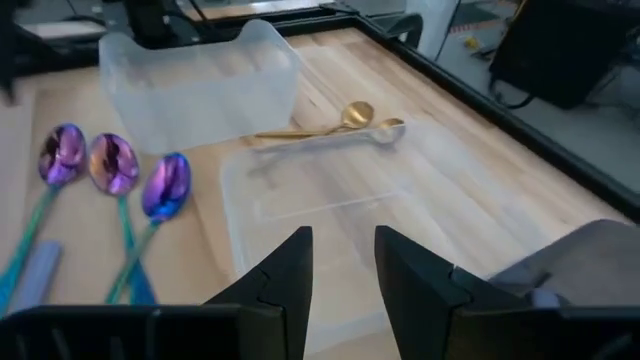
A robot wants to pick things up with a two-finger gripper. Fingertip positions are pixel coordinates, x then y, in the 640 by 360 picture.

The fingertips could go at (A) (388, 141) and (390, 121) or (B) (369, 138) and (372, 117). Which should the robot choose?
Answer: A

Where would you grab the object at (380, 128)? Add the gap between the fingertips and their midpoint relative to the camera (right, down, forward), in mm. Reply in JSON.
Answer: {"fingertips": [[386, 116], [393, 147]], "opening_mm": 62, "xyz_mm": [90, -63, 400]}

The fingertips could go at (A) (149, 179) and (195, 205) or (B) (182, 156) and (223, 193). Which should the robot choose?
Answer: A

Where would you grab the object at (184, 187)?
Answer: [[143, 180], [192, 212]]

